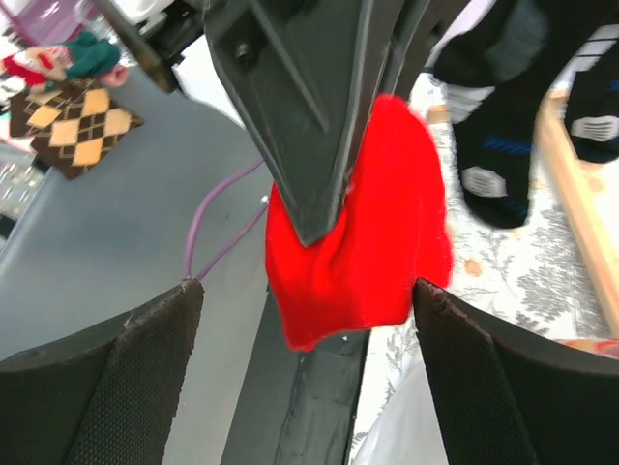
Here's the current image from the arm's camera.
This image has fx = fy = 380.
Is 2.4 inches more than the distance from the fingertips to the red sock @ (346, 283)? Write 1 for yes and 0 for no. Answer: 1
